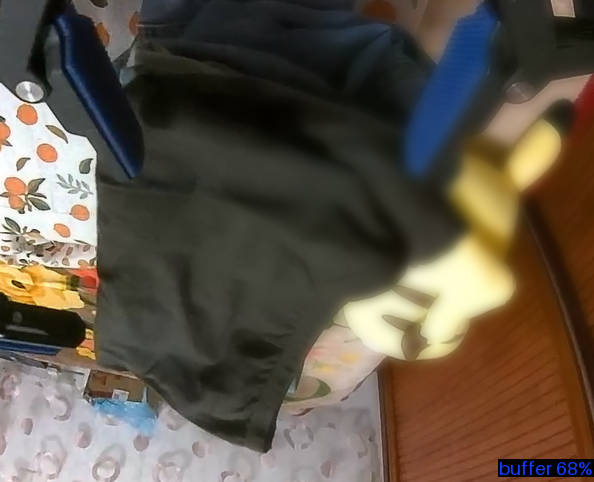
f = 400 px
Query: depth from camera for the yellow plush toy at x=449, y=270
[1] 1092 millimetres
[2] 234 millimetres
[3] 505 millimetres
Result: 3
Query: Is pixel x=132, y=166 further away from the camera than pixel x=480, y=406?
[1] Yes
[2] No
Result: 2
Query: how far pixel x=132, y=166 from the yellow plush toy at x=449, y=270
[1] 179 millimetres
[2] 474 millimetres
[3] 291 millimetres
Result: 2
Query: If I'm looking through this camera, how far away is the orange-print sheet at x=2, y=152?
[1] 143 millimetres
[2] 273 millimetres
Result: 2
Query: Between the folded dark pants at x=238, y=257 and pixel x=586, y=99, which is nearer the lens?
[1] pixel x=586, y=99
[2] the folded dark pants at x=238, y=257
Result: 2
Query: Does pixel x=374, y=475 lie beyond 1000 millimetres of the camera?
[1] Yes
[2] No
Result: 1
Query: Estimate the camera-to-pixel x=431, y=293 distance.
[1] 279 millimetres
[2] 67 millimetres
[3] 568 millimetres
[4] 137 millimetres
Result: 3
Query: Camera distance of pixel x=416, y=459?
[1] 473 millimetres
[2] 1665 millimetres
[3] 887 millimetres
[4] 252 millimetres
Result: 3
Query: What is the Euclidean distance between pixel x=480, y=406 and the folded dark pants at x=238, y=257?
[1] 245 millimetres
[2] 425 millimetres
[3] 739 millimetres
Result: 3
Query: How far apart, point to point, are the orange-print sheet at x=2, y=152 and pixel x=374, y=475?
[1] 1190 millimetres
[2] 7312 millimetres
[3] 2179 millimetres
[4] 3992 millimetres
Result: 3
